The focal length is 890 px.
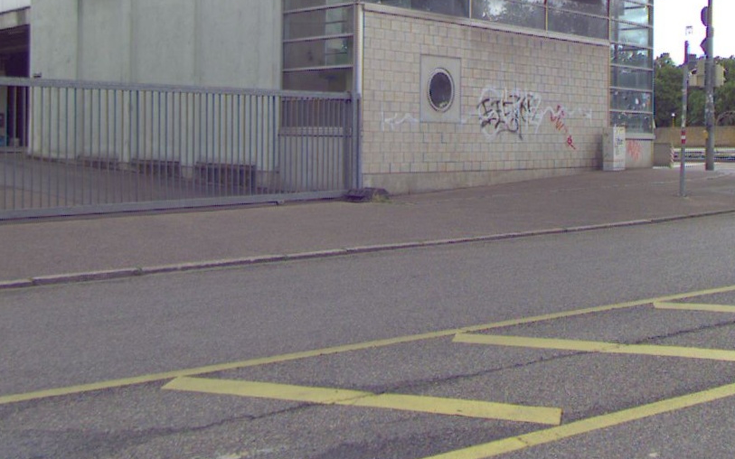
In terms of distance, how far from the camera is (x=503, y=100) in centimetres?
2085

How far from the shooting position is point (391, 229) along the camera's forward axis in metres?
12.1

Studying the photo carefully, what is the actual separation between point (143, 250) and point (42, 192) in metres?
6.54

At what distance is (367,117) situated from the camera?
17.7 meters

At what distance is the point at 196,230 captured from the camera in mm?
11809

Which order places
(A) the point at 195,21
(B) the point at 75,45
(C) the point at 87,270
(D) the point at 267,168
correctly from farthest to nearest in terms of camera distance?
(B) the point at 75,45, (A) the point at 195,21, (D) the point at 267,168, (C) the point at 87,270

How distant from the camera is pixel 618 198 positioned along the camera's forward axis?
16.1m

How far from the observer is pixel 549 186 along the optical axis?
17785 millimetres

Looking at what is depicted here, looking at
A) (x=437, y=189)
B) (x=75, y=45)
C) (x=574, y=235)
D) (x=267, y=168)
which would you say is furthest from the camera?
(x=75, y=45)

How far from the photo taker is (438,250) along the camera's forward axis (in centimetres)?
1035

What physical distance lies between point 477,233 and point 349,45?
255 inches

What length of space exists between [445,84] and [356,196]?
14.2 feet

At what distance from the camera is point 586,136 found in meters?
23.5

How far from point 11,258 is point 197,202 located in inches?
213

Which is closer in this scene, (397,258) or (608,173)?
(397,258)

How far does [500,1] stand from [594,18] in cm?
414

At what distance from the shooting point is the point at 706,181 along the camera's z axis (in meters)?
18.6

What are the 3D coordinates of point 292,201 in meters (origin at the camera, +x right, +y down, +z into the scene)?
(-1.28, -0.45, 15.21)

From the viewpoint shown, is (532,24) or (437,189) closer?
(437,189)

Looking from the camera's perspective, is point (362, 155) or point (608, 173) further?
point (608, 173)

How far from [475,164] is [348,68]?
437cm

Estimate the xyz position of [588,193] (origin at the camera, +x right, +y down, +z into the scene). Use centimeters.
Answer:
(414, -65, 1671)

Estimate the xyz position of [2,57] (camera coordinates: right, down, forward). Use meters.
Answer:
(-16.38, -7.39, 39.21)
